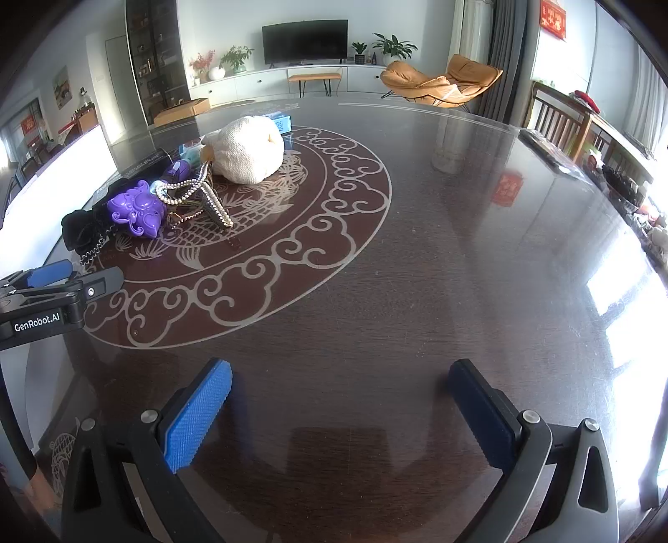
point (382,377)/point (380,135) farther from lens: point (380,135)
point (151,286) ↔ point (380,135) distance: 30.9 centimeters
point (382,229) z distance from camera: 17.9 centimeters
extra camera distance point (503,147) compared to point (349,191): 10.5 centimeters
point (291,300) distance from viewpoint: 14.5 centimeters
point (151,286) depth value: 15.0 centimeters
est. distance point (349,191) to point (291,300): 11.4 centimeters
